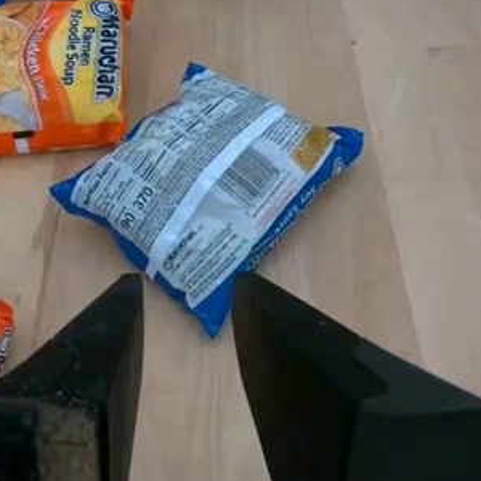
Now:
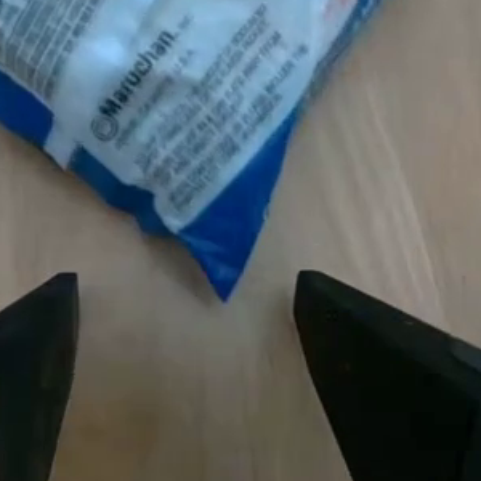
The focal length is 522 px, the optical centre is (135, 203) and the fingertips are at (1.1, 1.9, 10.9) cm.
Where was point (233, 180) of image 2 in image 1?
[215, 289]
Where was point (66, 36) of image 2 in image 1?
[156, 231]
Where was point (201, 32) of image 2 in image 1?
[205, 232]
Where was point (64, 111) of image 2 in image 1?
[153, 258]
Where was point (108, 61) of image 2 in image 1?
[170, 241]
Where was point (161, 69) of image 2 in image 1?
[189, 245]
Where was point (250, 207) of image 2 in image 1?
[224, 300]
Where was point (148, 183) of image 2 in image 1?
[183, 288]
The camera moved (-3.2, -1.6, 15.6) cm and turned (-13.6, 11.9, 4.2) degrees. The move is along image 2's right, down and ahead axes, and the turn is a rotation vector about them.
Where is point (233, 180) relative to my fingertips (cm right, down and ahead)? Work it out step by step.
Match in image 1: (215, 289)
Lens distortion: small
With the camera's turn undone = (215, 289) rotated by (13.6, -11.9, -4.2) degrees = (107, 162)
Shift in x = 107 - 233 = -126 px
Pixels from centre = 107 - 135 = -28 px
Depth = (focal length × move right - pixels from centre × move ahead) / shift = (522 × (-3.2) - (-28) × 15.6) / (-126) = (-1670.4 - (-436.8)) / (-126) = -1233.6 / (-126) = 9.8 cm
Right of the camera = (x - centre x) × depth / focal length = (233 - 135) × 9.8 / 522 = 1.8 cm
Down from the camera = (y - centre y) × depth / focal length = (180 - 203) × 9.8 / 522 = -0.4 cm
Offset = (right, down, depth) - fingertips = (1.8, -0.4, 9.8) - (1.1, 1.9, 10.9) = (0.7, -2.3, -1.1) cm
Between the fingers? no
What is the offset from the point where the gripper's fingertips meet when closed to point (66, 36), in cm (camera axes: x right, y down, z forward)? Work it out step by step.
Match in image 1: (156, 231)
Lens distortion: small
With the camera's turn undone = (156, 231) rotated by (13.6, -11.9, -4.2) degrees = (43, 108)
Shift in y = 108 - 36 = 72 px
Pixels from centre = 108 - 203 = -95 px
Depth = (focal length × move down - pixels from centre × move ahead) / shift = (522 × (-1.6) - (-95) × 15.6) / 72 = (-835.2 - (-1482)) / 72 = 646.8 / 72 = 9.0 cm
Right of the camera = (x - centre x) × depth / focal length = (66 - 135) × 9.0 / 522 = -1.2 cm
Down from the camera = (y - centre y) × depth / focal length = (36 - 203) × 9.0 / 522 = -2.9 cm
Offset = (right, down, depth) - fingertips = (-1.2, -2.9, 9.0) - (1.1, 1.9, 10.9) = (-2.3, -4.8, -1.9) cm
Between the fingers? no
